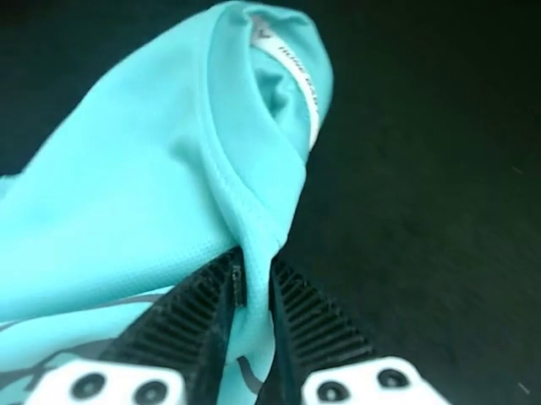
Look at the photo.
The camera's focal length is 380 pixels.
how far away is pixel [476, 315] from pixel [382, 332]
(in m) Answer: Approximately 0.042 m
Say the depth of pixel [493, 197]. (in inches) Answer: Approximately 6.9 in
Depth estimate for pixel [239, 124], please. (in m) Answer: Approximately 0.138 m
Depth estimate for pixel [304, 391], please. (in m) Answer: Approximately 0.075 m
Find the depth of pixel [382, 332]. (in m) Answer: Approximately 0.176 m
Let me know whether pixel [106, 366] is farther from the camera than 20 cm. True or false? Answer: False
